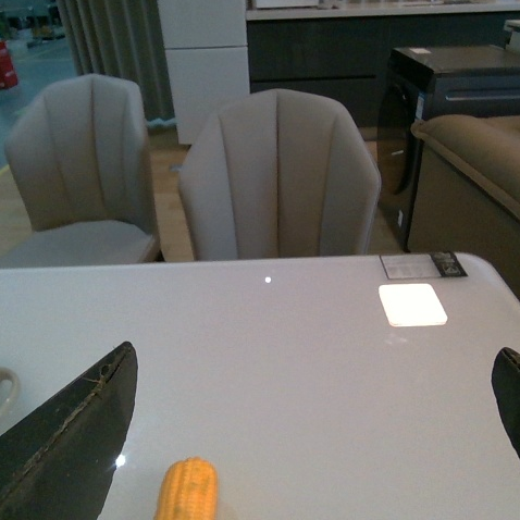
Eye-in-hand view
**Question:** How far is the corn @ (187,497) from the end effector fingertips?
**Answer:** It measures 12.5 inches.

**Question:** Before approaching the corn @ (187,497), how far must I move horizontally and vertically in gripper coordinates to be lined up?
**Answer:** You'd move 3.3 inches to the left and 10.8 inches down.

